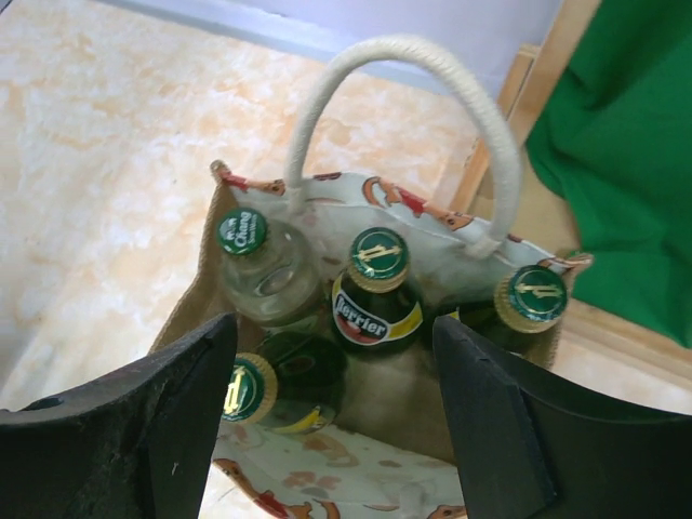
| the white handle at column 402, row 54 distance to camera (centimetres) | 14.1 |
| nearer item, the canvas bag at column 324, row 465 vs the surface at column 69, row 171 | canvas bag at column 324, row 465 |
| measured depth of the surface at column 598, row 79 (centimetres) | 31.8 |
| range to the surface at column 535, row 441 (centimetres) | 7.0 |
